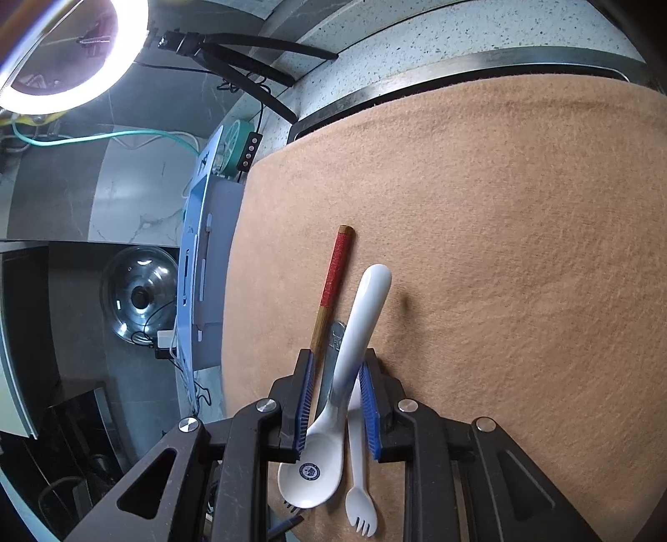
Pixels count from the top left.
Give the 3D distance separating point (215, 259) and point (240, 358). In centimetres, please. Round it. Format: JSON

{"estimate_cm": 12}

Would point (470, 198) be farther from the viewpoint than point (194, 265)? Format: JSON

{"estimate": false}

dist point (171, 411) to point (194, 265)? In centimetres, please. Round it. Format: JSON

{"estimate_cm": 88}

I need the depth offset of point (171, 411) relative to point (434, 377), please. In centimetres, please. Round it. Format: JSON

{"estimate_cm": 69}

